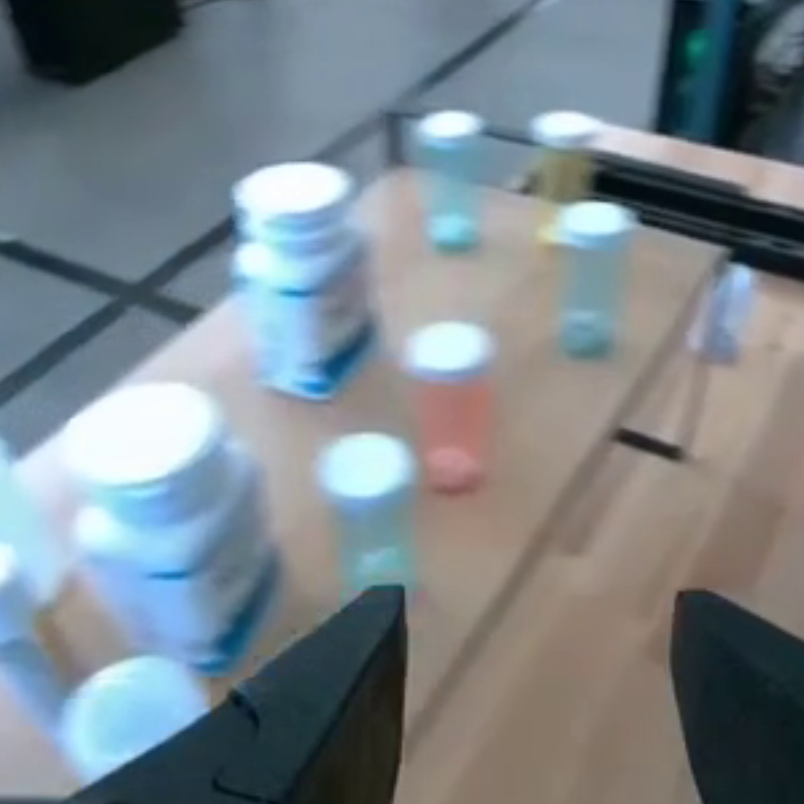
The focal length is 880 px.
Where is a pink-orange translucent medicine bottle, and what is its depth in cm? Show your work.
Pixel: (449, 352)
Edge pixels: (416, 407), (492, 407)
Size in pixels = 492 - 416 = 76 px
True size ≈ 2.6 cm
Depth = focal length * true size / size in pixels = 880 * 2.6 / 76 = 30.1 cm
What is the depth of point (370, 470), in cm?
25.2
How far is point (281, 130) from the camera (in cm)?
271.3
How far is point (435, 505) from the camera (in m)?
0.32
